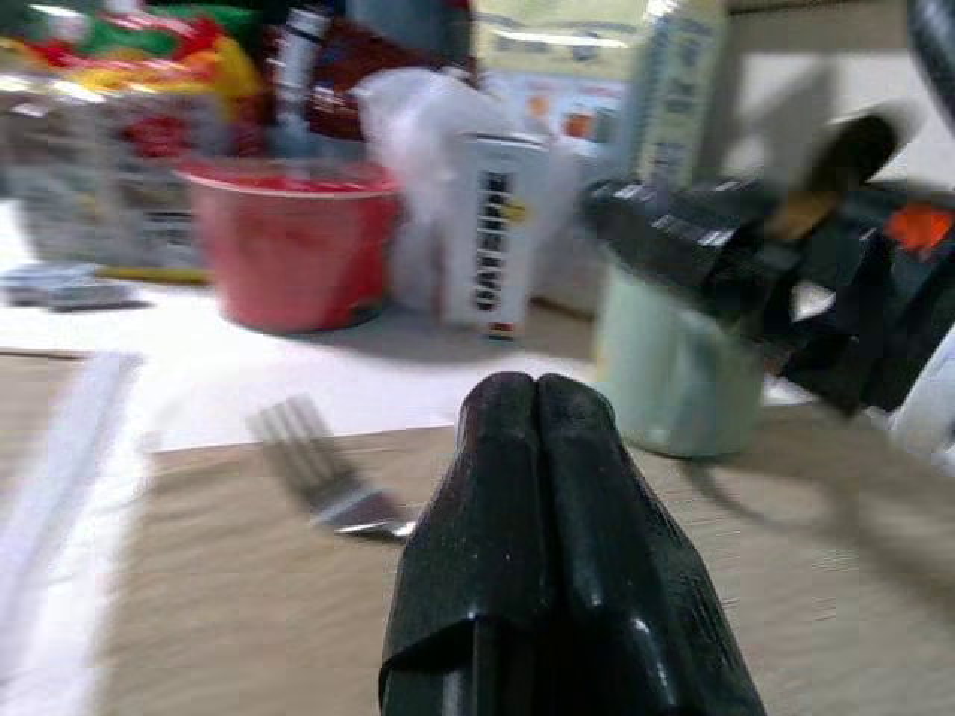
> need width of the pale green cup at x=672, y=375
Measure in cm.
7.6
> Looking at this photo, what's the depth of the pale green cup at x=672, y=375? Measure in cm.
23.8
